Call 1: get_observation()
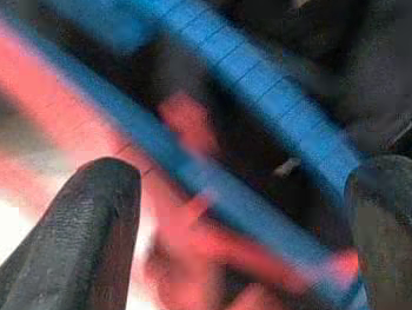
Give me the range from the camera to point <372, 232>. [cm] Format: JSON {"value_cm": 8.7}
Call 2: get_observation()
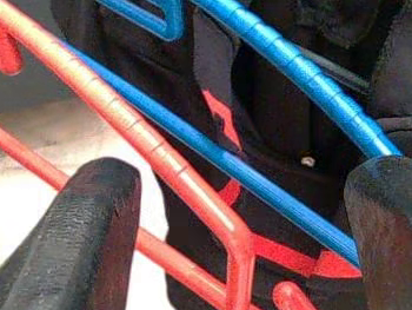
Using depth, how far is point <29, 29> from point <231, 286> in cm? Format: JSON {"value_cm": 11.4}
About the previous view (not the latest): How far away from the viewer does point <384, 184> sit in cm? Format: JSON {"value_cm": 8.3}
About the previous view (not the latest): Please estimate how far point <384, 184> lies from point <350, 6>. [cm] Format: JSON {"value_cm": 13.4}
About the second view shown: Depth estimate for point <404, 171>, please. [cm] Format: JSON {"value_cm": 8.6}
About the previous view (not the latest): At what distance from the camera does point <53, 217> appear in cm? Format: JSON {"value_cm": 7.0}
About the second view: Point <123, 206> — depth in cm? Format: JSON {"value_cm": 8.3}
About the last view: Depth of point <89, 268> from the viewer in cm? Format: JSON {"value_cm": 6.3}
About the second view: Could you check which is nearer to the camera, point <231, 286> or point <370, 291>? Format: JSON {"value": "point <370, 291>"}
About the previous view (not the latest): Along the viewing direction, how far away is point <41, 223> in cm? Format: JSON {"value_cm": 7.1}
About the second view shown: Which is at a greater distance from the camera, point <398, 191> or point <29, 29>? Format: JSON {"value": "point <29, 29>"}
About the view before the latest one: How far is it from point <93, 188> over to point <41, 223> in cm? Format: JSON {"value_cm": 1.1}
